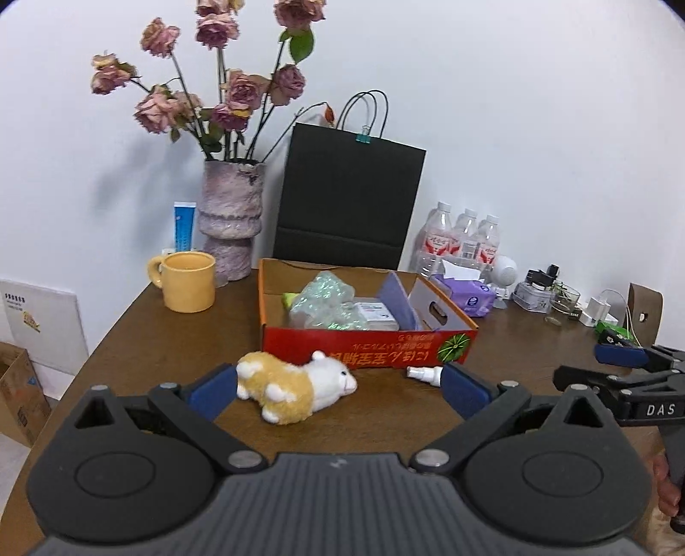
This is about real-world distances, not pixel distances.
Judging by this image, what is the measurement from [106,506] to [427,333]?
1.424 ft

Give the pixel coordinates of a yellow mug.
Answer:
(186,282)

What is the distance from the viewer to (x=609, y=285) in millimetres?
918

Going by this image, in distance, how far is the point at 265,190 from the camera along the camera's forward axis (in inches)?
26.04

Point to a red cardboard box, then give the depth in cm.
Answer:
[368,349], 42.2 cm

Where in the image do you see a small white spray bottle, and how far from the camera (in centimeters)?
(424,374), 42.6 centimeters

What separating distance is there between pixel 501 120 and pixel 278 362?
29.81 inches

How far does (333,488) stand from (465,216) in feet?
2.51

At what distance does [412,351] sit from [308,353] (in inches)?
5.93

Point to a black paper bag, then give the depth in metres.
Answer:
(349, 196), 0.578 metres

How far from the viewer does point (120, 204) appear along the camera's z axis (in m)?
0.63

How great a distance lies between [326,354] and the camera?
0.41 m

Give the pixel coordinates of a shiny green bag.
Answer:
(328, 303)

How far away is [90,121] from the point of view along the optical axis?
0.52 metres

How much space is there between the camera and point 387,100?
2.015 ft

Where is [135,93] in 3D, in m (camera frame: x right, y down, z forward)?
(-0.472, -0.448, 0.524)

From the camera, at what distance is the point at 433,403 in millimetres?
397

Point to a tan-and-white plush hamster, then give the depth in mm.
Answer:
[291,383], 309 mm

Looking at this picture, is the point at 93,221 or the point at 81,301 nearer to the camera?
the point at 93,221

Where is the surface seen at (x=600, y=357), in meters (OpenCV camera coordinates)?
(0.250, 0.067, 0.226)

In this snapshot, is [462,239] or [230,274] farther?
[462,239]

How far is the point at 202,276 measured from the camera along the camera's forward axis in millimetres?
477

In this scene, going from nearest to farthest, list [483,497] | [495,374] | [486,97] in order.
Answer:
1. [483,497]
2. [495,374]
3. [486,97]
